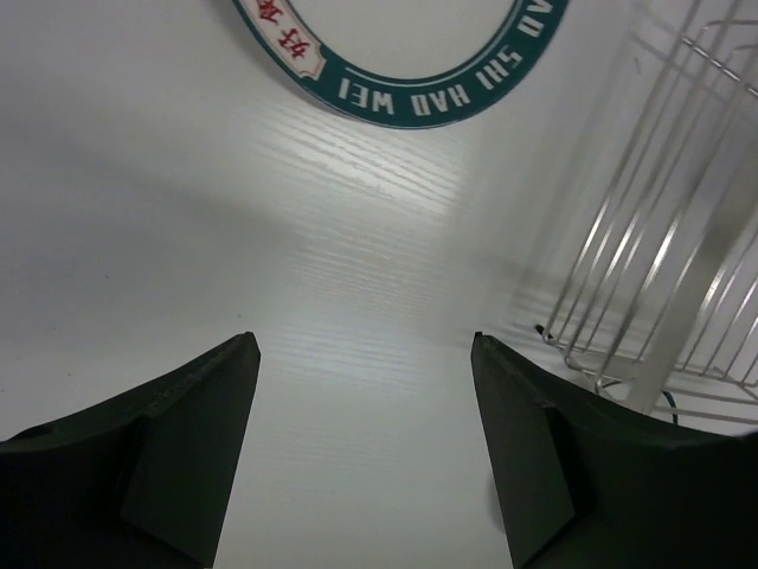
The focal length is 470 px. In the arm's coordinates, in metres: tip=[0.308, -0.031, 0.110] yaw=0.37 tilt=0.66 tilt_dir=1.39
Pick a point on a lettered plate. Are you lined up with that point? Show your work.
Lettered plate: at (415, 100)
Going straight down, the gripper lands at: (291, 259)
Error right in the picture ≈ 0.064 m
Error up in the picture ≈ 0.078 m
Picture right, in the arm's axes = (cos(yaw), sin(yaw)) = (cos(0.37), sin(0.37)) = (0.932, 0.362)
Picture up, in the arm's axes = (-sin(yaw), cos(yaw)) = (-0.362, 0.932)
Move = error right × picture right + error up × picture up = 0.064 × (0.932, 0.362) + 0.078 × (-0.362, 0.932) = (0.031, 0.096) m
Goal = tip + move = (0.308, -0.031) + (0.031, 0.096) = (0.339, 0.065) m
Length of the move = √(0.031² + 0.096²) = 0.101 m
Lined up (within 0.02 m)? 0.101 ≥ 0.02, so no
